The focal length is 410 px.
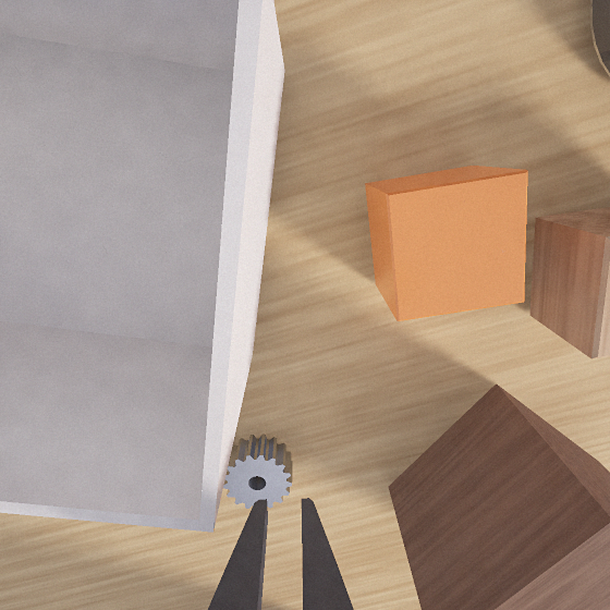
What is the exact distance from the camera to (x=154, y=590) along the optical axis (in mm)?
178

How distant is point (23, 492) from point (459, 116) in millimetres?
133

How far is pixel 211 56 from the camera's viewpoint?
91 mm

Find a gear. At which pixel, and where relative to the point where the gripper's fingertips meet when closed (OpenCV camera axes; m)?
[263, 464], offset (-0.010, 0.011, 0.052)

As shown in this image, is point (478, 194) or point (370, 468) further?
point (370, 468)

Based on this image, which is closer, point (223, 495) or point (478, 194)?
point (478, 194)

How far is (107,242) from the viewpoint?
0.401 ft

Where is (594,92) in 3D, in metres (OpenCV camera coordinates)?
(0.079, -0.058, 0.113)

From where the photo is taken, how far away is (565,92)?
113mm

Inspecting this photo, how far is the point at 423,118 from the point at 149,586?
209 mm

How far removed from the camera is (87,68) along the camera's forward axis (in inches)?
4.19

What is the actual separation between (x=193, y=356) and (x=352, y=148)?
0.254 ft

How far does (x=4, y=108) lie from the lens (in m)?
0.109

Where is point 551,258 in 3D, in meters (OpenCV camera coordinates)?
(0.071, -0.013, 0.118)

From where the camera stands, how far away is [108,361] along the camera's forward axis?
0.118 m

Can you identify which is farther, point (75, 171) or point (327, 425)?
point (327, 425)

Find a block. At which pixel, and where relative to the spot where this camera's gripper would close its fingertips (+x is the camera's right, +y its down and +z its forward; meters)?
(449, 240), offset (0.038, -0.059, 0.005)

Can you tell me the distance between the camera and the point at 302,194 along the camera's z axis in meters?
0.121
